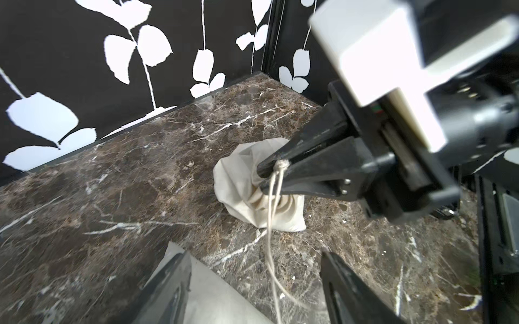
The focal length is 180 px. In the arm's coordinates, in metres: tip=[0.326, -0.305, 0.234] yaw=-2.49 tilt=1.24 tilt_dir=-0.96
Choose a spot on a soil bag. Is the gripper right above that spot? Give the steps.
Soil bag: at (236, 182)
Where the gripper would land: (238, 304)
Gap right in the picture ≈ -0.013 m
Gap up in the picture ≈ 0.105 m
Picture right, in the arm's axes = (cos(yaw), sin(yaw)) = (cos(-2.49), sin(-2.49)) = (-0.795, -0.606)
Picture up, in the arm's axes = (-sin(yaw), cos(yaw)) = (0.606, -0.795)
Move = gap right × picture right + gap up × picture up = -0.013 × (-0.795, -0.606) + 0.105 × (0.606, -0.795) = (0.074, -0.076) m
Goal = tip + move = (0.326, -0.305) + (0.074, -0.076) = (0.400, -0.381) m
Distance to move = √(0.074² + (-0.076)²) = 0.106 m
Lined up (within 0.02 m)? 0.106 ≥ 0.02, so no
